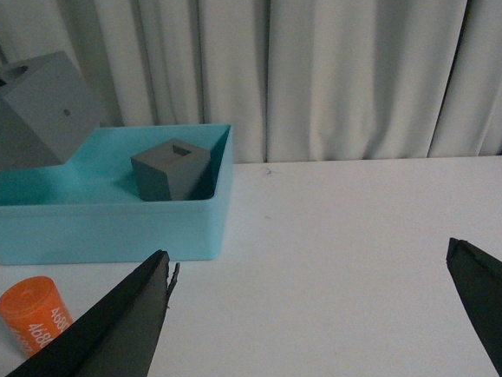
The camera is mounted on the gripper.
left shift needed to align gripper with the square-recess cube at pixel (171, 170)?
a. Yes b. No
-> a.
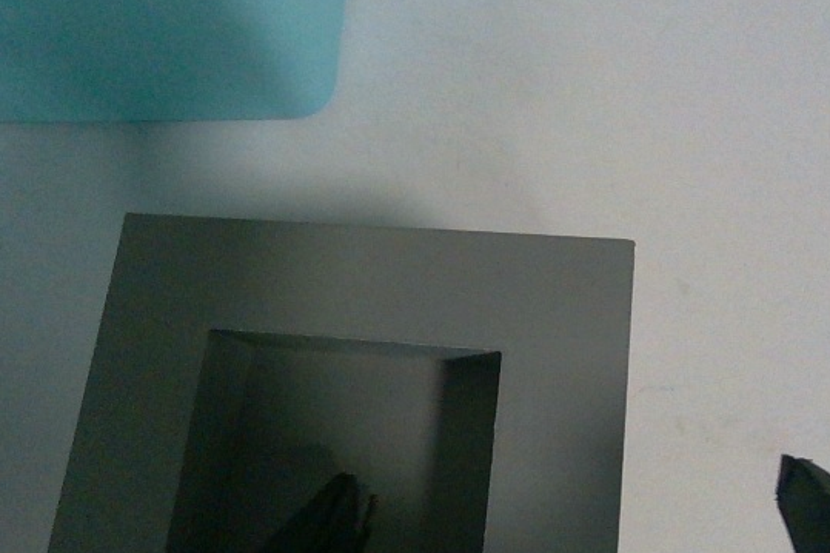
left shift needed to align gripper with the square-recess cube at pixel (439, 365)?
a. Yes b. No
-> a.
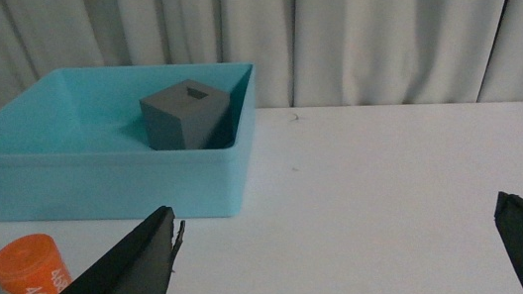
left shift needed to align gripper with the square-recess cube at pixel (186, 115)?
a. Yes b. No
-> a.
